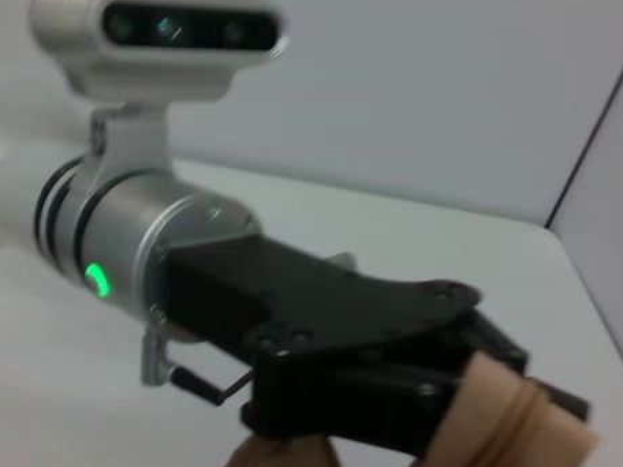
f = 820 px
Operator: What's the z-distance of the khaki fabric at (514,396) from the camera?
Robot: 19.0 centimeters.
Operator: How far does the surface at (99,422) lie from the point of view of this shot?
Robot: 51.9 centimeters.
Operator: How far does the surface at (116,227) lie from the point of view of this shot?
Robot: 29.3 centimeters.
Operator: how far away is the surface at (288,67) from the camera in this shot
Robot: 75.0 centimeters.
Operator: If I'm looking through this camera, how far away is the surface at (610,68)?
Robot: 76.7 centimeters.
